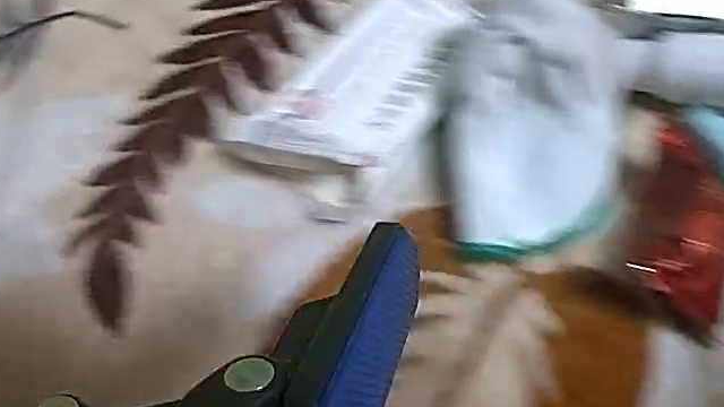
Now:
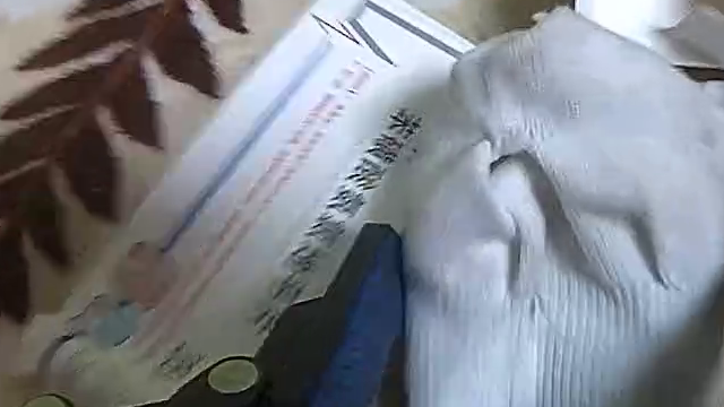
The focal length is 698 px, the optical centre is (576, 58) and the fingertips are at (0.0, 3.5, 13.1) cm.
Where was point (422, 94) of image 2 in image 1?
[453, 34]
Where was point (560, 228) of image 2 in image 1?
[538, 78]
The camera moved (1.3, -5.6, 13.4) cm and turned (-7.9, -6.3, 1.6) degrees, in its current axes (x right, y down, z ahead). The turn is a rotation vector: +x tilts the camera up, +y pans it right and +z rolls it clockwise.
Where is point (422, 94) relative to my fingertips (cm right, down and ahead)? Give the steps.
Match in image 1: (453, 34)
Lens distortion: small
With the camera's turn undone = (453, 34) rotated by (7.9, 6.3, -1.6) degrees = (528, -60)
Shift in y = -60 - 94 = -154 px
Pixels from centre = -60 - 58 = -118 px
Depth = (focal length · move down - pixels from centre · move ahead) / shift = (698 · (-5.6) - (-118) · 13.4) / (-154) = (-3908.8 - (-1581.2)) / (-154) = -2327.6 / (-154) = 15.1 cm
Right of the camera = (x - centre x) · depth / focal length = (422 - 576) · 15.1 / 698 = -3.3 cm
Down from the camera = (y - centre y) · depth / focal length = (94 - 58) · 15.1 / 698 = 0.8 cm
Offset = (right, down, depth) - fingertips = (-3.3, 0.8, 15.1) - (0.0, 3.5, 13.1) = (-3.3, -2.7, 2.0) cm
Is that point where the fingertips would close? no
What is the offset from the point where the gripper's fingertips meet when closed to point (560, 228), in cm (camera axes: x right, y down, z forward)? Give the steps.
Match in image 1: (538, 78)
Lens distortion: small
With the camera's turn undone = (538, 78) rotated by (7.9, 6.3, -1.6) degrees = (614, -19)
Shift in y = -19 - 228 = -247 px
Pixels from centre = -19 - 58 = -77 px
Depth = (focal length · move down - pixels from centre · move ahead) / shift = (698 · (-5.6) - (-77) · 13.4) / (-247) = (-3908.8 - (-1031.8)) / (-247) = -2877 / (-247) = 11.6 cm
Right of the camera = (x - centre x) · depth / focal length = (560 - 576) · 11.6 / 698 = -0.3 cm
Down from the camera = (y - centre y) · depth / focal length = (228 - 58) · 11.6 / 698 = 2.8 cm
Offset = (right, down, depth) - fingertips = (-0.3, 2.8, 11.6) - (0.0, 3.5, 13.1) = (-0.3, -0.7, -1.5) cm
Is that point where the fingertips would close? yes
